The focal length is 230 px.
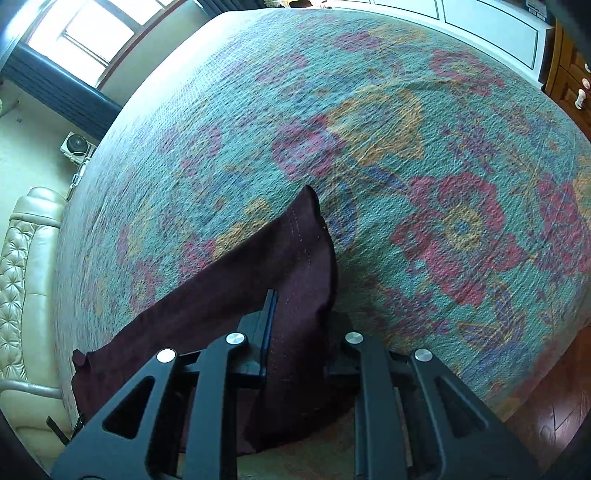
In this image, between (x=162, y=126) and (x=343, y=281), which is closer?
(x=343, y=281)

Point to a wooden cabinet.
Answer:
(569, 70)

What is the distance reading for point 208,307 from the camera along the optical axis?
0.498 ft

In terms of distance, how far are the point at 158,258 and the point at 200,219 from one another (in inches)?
2.58

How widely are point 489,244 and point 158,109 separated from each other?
559 millimetres

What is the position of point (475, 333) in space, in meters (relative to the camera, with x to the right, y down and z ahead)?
(0.085, 0.045, 0.076)

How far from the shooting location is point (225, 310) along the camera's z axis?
0.147 meters

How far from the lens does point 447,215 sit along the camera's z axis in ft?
0.322

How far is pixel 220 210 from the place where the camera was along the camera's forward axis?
16.8 centimetres

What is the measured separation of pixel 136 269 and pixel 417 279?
26.5 cm

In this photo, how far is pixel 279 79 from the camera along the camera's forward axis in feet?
0.629

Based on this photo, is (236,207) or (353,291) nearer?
(353,291)

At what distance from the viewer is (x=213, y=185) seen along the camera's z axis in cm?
18.0

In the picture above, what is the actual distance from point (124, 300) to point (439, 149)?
338 millimetres

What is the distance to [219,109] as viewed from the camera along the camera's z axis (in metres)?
0.220

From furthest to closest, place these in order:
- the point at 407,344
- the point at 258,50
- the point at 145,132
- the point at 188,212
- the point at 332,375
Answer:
the point at 145,132 → the point at 258,50 → the point at 188,212 → the point at 407,344 → the point at 332,375

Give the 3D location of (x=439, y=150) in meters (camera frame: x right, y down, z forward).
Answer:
(0.083, -0.051, 0.107)

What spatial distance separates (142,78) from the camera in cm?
164.0
